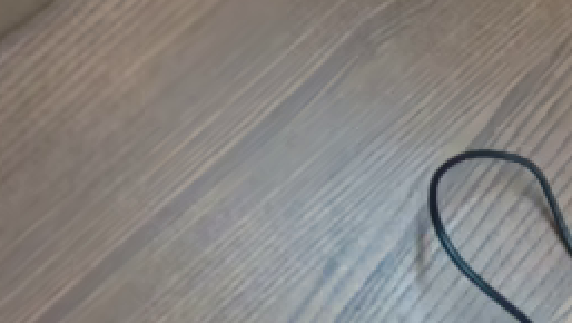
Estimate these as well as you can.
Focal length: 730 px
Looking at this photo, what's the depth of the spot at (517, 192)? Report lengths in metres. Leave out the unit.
0.439
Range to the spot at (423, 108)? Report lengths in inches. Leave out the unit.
18.3
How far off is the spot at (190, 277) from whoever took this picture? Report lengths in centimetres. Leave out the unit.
45.0
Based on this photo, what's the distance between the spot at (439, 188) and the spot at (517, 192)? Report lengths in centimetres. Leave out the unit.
5.0
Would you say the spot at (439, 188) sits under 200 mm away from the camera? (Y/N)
N.
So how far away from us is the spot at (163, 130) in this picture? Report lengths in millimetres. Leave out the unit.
483
